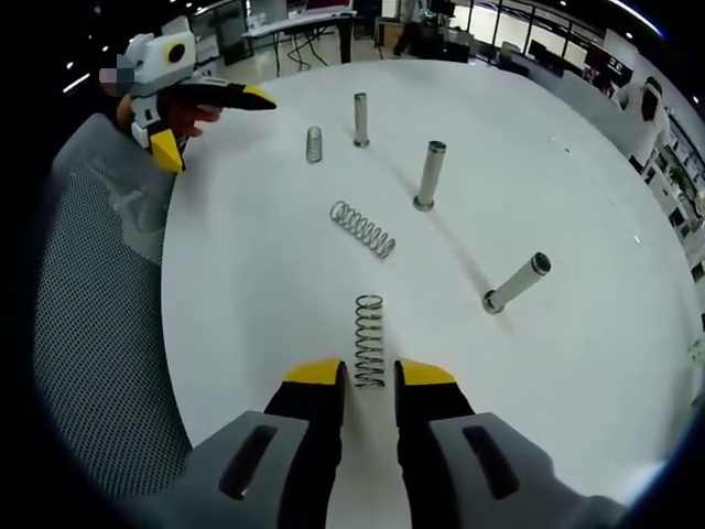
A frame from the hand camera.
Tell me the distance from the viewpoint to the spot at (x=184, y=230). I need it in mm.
Roughly 174 mm.
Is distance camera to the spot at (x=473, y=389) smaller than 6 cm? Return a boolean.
False
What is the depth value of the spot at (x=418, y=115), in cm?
Depth: 26.5 cm.
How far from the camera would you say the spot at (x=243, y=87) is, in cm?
I'd say 19.1 cm.
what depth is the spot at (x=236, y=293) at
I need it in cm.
I'd say 14.4 cm.
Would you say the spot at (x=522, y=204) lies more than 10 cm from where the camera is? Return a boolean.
True
